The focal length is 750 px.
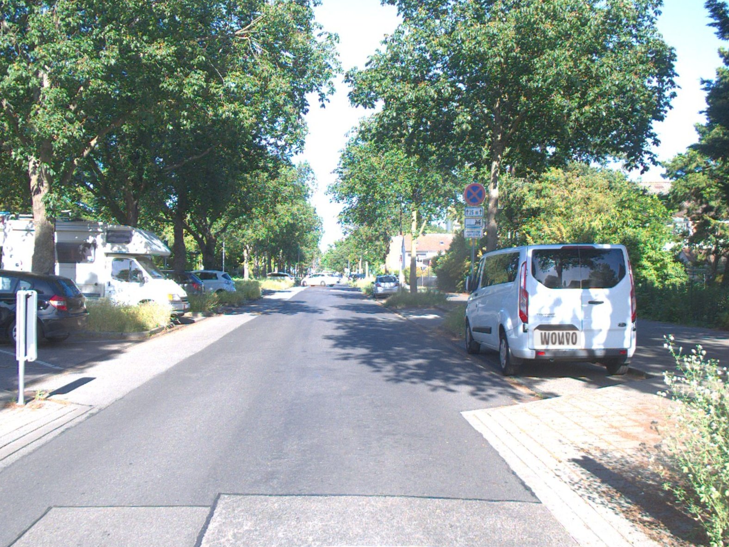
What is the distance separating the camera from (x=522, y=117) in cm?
2024

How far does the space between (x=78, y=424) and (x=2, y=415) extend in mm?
996

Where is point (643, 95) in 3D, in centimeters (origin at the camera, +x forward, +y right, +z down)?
(1724, 636, -387)

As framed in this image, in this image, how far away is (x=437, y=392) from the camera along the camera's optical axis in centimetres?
1001

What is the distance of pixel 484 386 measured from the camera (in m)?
11.0

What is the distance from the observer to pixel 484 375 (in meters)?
12.3

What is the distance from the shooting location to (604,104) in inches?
704

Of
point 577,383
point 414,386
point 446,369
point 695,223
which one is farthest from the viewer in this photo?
point 695,223

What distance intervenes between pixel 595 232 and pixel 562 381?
2082 centimetres

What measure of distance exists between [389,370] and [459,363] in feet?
6.54

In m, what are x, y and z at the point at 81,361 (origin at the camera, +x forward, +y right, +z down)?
(13.23, -5.08, 1.50)

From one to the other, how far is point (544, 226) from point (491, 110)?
15.1 meters

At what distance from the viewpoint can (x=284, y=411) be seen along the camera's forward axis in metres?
8.41

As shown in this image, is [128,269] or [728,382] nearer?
[728,382]

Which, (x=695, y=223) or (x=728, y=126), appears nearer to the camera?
(x=728, y=126)

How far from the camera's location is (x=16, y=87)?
50.7 ft

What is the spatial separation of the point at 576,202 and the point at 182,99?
74.6 ft

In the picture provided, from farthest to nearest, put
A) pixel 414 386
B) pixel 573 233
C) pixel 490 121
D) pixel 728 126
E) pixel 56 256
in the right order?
1. pixel 573 233
2. pixel 490 121
3. pixel 56 256
4. pixel 728 126
5. pixel 414 386

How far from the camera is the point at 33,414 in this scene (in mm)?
8056

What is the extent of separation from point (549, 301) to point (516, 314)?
606mm

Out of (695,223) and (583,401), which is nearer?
(583,401)

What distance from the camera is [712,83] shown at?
1399 cm

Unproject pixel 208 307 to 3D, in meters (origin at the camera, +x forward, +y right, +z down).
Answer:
(26.86, -5.64, 1.17)
